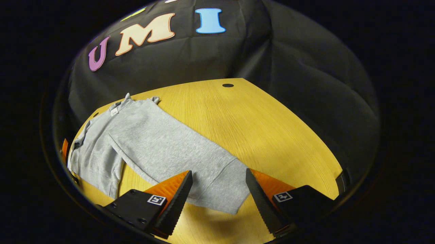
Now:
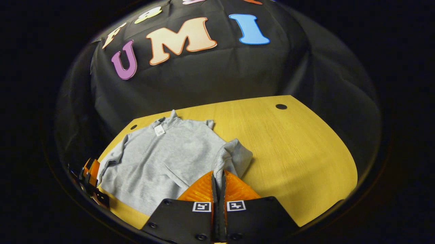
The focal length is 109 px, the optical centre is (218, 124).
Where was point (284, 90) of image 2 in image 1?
[237, 73]
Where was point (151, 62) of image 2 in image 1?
[116, 53]
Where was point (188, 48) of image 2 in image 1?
[149, 39]
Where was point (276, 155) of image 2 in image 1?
[208, 120]
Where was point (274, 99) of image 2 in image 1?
[223, 81]
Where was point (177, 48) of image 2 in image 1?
[140, 40]
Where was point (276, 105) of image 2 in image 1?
[223, 84]
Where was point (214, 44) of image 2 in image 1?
[172, 34]
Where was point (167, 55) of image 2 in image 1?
[130, 46]
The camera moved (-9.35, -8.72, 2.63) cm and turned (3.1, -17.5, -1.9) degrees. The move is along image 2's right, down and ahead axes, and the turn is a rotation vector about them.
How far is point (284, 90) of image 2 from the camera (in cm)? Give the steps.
Match in image 1: (237, 73)
Lens distortion: too large to triangulate
Depth ≈ 53.1 cm
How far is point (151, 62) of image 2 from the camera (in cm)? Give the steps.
Match in image 1: (116, 53)
Lens distortion: too large to triangulate
Depth ≈ 42.7 cm
